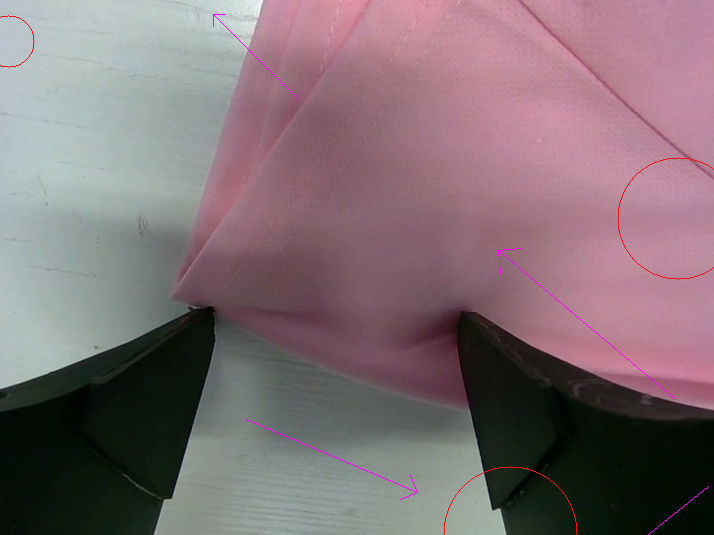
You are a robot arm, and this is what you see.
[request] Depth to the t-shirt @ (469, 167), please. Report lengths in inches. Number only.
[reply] 5.2
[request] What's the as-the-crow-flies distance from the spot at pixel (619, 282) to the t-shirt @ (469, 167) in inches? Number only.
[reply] 2.5
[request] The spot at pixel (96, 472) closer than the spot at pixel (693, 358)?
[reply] yes
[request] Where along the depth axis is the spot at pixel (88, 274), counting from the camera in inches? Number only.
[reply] 5.7
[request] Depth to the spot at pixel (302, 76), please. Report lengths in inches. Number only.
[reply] 4.8
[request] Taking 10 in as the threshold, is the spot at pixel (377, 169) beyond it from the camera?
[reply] no
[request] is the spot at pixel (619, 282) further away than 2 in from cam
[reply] yes
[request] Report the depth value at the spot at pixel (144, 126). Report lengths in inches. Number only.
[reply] 4.9
